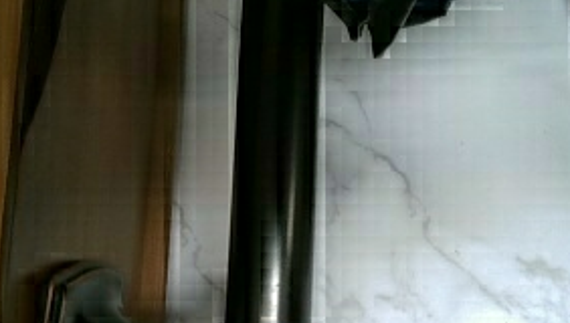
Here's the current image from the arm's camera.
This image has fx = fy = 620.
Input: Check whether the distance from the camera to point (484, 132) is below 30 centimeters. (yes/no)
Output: yes
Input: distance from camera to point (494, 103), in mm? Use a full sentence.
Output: Seen from the camera, point (494, 103) lies at a depth of 235 millimeters.
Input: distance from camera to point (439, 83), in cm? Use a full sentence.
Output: Along the camera's viewing axis, point (439, 83) is 23.8 centimeters out.
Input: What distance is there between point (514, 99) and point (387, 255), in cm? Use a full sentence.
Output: The Euclidean distance from point (514, 99) to point (387, 255) measures 7.4 centimeters.
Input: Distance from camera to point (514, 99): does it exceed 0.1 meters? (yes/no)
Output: yes
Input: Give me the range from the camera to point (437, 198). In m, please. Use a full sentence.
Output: Point (437, 198) appears at a camera distance of 0.232 meters.
